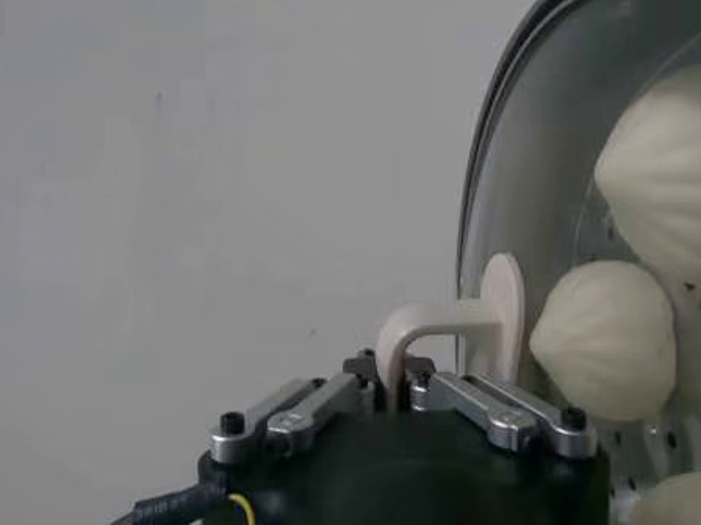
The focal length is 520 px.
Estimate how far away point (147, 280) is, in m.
0.501
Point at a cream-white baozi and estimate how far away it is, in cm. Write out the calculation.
Pixel: (603, 336)
Edges: (603, 261), (603, 417)
Span in the image = 417 - 261 = 156 px
Physical span ≈ 7.2 cm
Depth = focal length · physical span / span in the image = 520 · 7.2 / 156 = 24.0 cm
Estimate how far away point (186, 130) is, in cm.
48.0
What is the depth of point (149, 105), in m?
0.477
